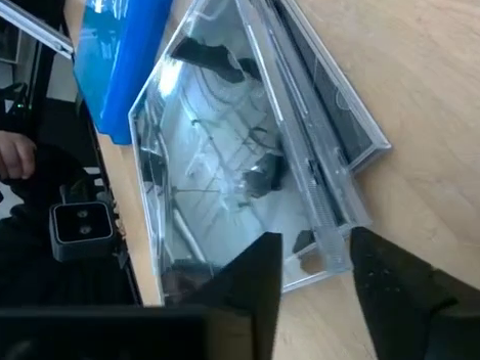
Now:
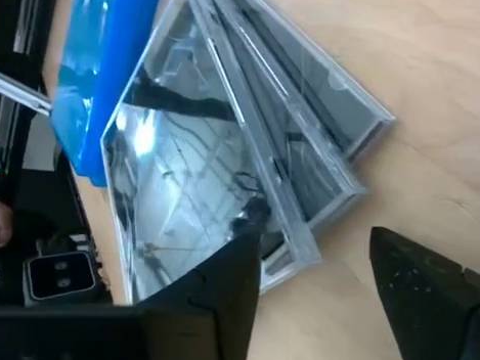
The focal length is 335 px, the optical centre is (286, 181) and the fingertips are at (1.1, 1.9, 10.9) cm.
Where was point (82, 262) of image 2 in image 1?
[101, 212]
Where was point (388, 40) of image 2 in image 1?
[396, 67]
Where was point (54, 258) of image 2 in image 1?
[77, 206]
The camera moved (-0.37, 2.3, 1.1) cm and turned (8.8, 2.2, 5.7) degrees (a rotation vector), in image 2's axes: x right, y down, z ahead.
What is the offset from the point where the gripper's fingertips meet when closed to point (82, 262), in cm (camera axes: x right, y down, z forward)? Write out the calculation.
Same point in image 1: (101, 212)
Lens distortion: small
Without the rotation = (101, 212) rotated by (-8.8, -2.2, -5.7) degrees = (85, 286)
Shift in y = 286 - 262 = 24 px
Pixels from centre = 286 - 181 = 105 px
Depth = (focal length · move down - pixels from centre · move ahead) / shift = (335 · 2.3 - 105 · 1.1) / 24 = (770.5 - 115.5) / 24 = 655 / 24 = 27.3 cm
Right of the camera ≈ -16.9 cm
Down from the camera ≈ 6.6 cm
From the fingertips = (right, down, depth) - fingertips = (-16.9, 6.6, 27.3) - (1.1, 1.9, 10.9) = (-18.0, 4.7, 16.4) cm
Would closing now pinch that exact spot? no
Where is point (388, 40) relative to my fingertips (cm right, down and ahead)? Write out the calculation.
Same point in image 1: (396, 67)
Lens distortion: small
Without the rotation = (396, 67) rotated by (-8.8, -2.2, -5.7) degrees = (369, 114)
Shift in y = 114 - 40 = 74 px
Pixels from centre = 114 - 181 = -67 px
Depth = (focal length · move down - pixels from centre · move ahead) / shift = (335 · 2.3 - (-67) · 1.1) / 74 = (770.5 - (-73.7)) / 74 = 844.2 / 74 = 11.4 cm
Right of the camera = (x - centre x) · depth / focal length = (388 - 286) · 11.4 / 335 = 3.5 cm
Down from the camera = (y - centre y) · depth / focal length = (40 - 181) · 11.4 / 335 = -4.8 cm
From the fingertips = (right, down, depth) - fingertips = (3.5, -4.8, 11.4) - (1.1, 1.9, 10.9) = (2.4, -6.7, 0.5) cm
Would closing now pinch that exact spot? no
